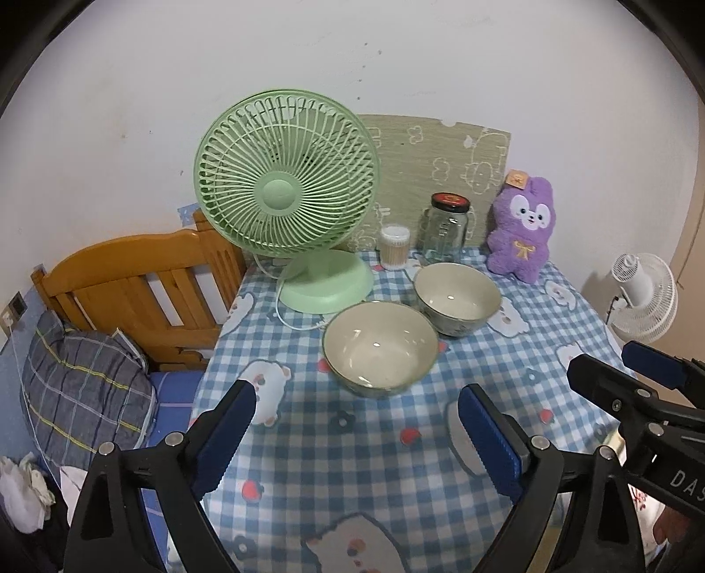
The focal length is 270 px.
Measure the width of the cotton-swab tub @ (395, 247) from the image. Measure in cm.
5.9
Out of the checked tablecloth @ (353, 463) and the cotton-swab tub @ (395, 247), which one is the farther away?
cotton-swab tub
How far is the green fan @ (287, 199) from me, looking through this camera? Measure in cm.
25.7
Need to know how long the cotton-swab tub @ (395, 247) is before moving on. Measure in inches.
3.4
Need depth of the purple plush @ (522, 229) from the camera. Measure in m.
0.427
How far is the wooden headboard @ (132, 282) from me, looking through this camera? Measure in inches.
20.7
